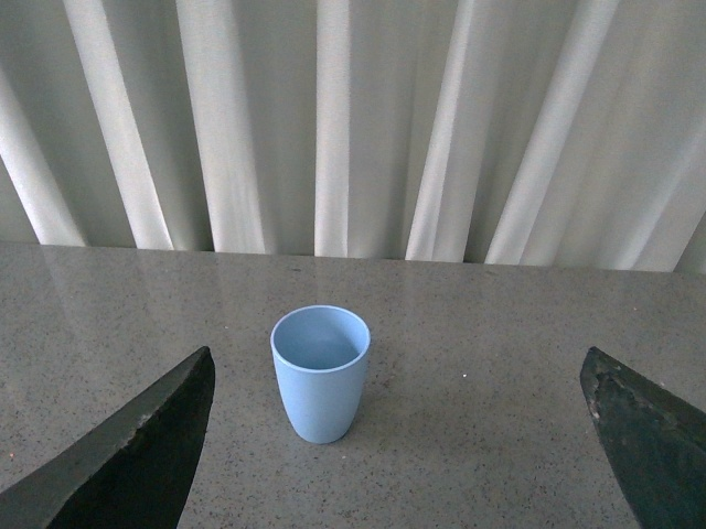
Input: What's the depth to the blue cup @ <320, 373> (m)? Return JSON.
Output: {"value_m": 0.309}
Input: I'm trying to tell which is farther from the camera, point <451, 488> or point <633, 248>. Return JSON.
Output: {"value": "point <633, 248>"}
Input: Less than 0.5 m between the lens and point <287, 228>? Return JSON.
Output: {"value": false}
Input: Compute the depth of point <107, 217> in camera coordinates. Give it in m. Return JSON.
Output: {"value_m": 0.667}
